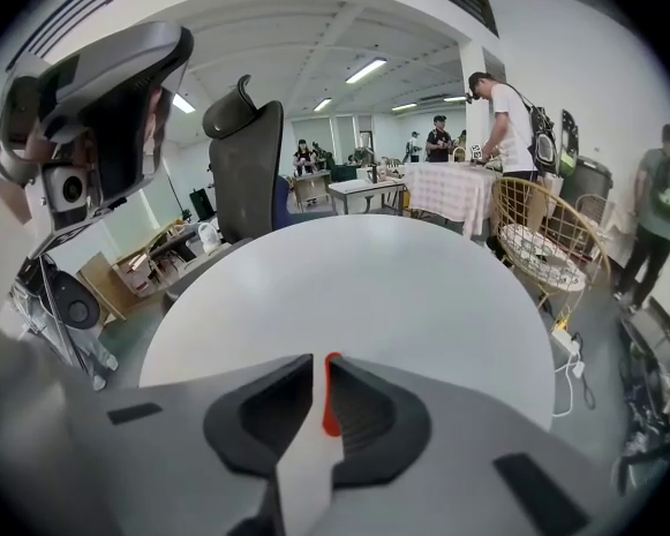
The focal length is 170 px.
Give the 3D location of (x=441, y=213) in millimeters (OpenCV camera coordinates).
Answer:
(800, -411, 1184)

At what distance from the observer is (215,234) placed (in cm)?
66.4

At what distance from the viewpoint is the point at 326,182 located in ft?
12.021

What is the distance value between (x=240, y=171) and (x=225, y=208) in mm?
233

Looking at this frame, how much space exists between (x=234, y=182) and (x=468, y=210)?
1.329m

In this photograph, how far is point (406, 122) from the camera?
5035 millimetres

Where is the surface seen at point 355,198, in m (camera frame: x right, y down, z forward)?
(0.193, -0.637, 1.545)

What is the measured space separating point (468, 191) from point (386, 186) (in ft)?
2.590

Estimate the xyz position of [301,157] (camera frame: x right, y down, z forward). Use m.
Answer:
(-0.682, -2.347, 3.301)

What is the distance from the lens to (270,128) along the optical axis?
1.445 ft

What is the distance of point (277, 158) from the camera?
47.2cm

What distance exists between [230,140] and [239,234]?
414 mm

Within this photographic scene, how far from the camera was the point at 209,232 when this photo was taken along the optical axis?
649mm

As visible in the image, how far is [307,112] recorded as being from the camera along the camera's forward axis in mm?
4265

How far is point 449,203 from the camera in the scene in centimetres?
108.6

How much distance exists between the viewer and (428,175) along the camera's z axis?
117.3 cm
